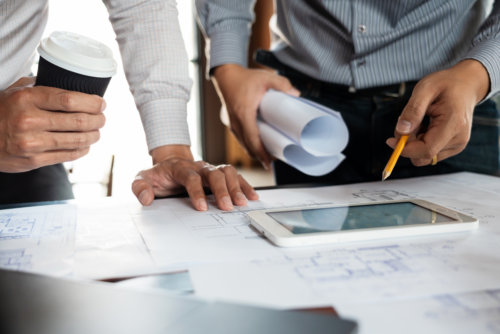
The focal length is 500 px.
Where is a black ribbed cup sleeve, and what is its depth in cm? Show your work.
Pixel: (69, 79)
Edges: (38, 71), (106, 87)
Size in pixels = √((106 − 38)² + (87 − 71)²) = 70 px
Physical size ≈ 7.5 cm
Depth = focal length × physical size ÷ size in pixels = 500 × 7.5 ÷ 70 = 53.6 cm
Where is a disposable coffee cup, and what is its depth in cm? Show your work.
Pixel: (75, 63)
Edges: (38, 52), (116, 73)
Size in pixels = √((116 − 38)² + (73 − 52)²) = 81 px
Physical size ≈ 8.3 cm
Depth = focal length × physical size ÷ size in pixels = 500 × 8.3 ÷ 81 = 51.2 cm
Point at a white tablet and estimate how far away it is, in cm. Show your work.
Pixel: (359, 221)
Edges: (251, 223), (475, 219)
Size in pixels = √((475 − 251)² + (223 − 219)²) = 224 px
Physical size ≈ 22.6 cm
Depth = focal length × physical size ÷ size in pixels = 500 × 22.6 ÷ 224 = 50.4 cm
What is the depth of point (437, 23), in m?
0.798
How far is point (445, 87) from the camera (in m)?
0.631
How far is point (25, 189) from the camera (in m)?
0.791
